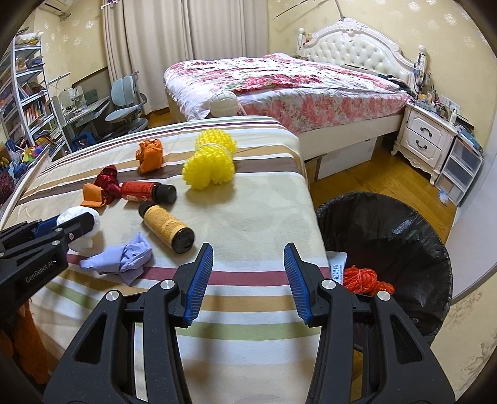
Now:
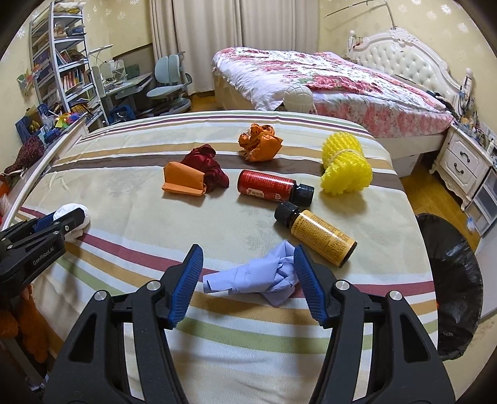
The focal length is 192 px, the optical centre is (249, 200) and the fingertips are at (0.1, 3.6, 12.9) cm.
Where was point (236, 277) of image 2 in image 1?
[96, 259]
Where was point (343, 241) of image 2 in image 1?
[172, 227]
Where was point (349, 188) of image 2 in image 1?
[216, 180]
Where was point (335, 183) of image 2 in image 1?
[196, 177]
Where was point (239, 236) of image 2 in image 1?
[118, 233]
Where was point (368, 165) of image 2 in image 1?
[226, 154]
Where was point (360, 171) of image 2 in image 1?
[216, 161]
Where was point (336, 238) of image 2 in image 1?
[166, 225]
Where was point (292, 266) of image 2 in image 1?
[132, 251]
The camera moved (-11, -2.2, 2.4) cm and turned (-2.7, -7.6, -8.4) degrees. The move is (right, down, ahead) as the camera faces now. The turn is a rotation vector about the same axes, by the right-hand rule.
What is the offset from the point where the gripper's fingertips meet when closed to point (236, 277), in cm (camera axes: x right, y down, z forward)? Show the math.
Same point in image 1: (96, 259)
Lens distortion: too large to triangulate
Depth by eye ~ 11.4 cm
Right of the camera ~ -0.8 cm
Down from the camera ~ 4.8 cm
From the fingertips = (right, down, depth) - fingertips = (-0.8, 4.8, 11.4) - (0.1, 3.6, 12.9) = (-0.9, 1.2, -1.5) cm
Would the fingertips close on that exact spot? yes
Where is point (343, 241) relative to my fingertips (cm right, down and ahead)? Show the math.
Same point in image 1: (172, 227)
Lens distortion: too large to triangulate
Depth by eye ~ 12.3 cm
Right of the camera ~ 6.8 cm
Down from the camera ~ 2.9 cm
From the fingertips = (right, down, depth) - fingertips = (6.8, 2.9, 12.3) - (0.1, 3.6, 12.9) = (6.7, -0.7, -0.6) cm
Would the fingertips close on that exact spot? no
